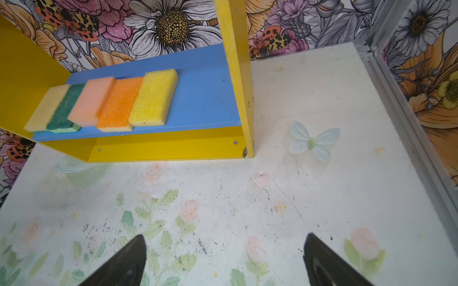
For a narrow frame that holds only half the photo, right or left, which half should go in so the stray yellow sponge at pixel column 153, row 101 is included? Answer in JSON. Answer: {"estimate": "left"}
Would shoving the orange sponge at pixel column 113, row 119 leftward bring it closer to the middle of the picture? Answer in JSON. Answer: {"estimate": "no"}
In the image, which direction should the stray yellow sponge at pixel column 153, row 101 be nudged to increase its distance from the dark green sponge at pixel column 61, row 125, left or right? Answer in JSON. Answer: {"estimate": "right"}
